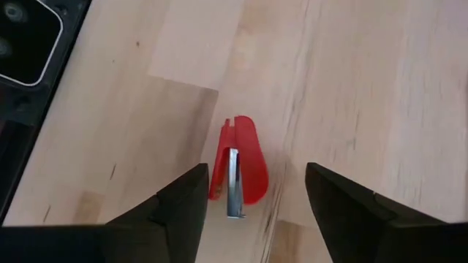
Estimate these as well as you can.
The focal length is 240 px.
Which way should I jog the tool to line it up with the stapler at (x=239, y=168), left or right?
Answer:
Left
